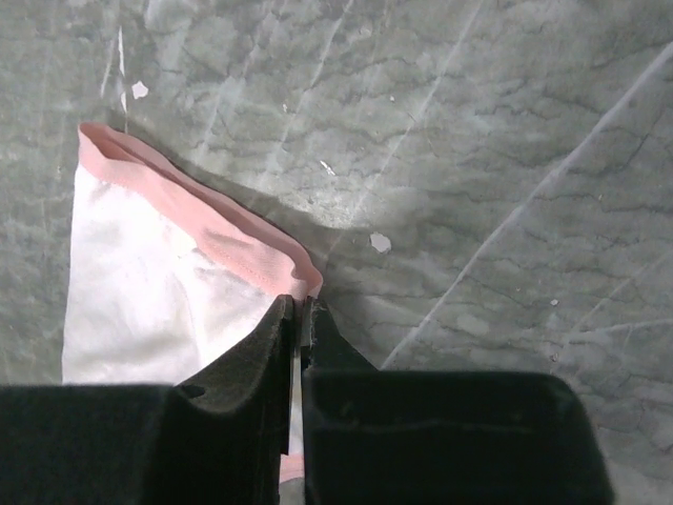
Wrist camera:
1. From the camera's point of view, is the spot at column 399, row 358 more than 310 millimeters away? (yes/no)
no
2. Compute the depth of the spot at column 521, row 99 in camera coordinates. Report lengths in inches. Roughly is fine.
5 inches
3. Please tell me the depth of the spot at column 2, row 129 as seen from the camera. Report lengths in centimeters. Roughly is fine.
22 centimeters
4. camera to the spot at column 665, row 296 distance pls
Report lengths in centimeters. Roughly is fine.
12 centimeters
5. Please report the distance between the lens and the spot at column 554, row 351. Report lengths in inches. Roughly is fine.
5 inches
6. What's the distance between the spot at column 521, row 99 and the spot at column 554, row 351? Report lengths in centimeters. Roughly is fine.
7 centimeters
